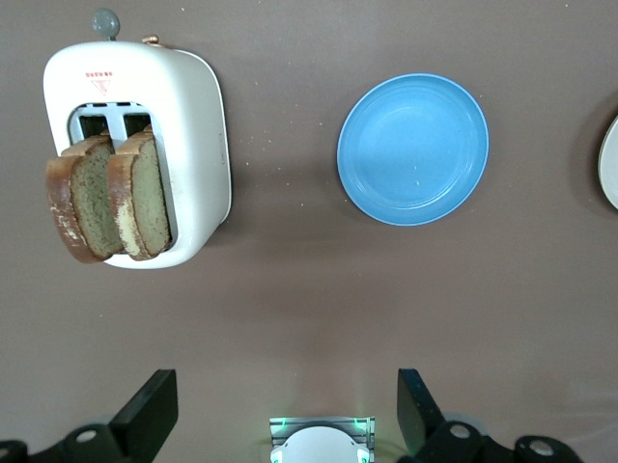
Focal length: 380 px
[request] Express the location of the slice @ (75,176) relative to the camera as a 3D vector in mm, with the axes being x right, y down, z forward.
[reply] (-194, -49, 304)
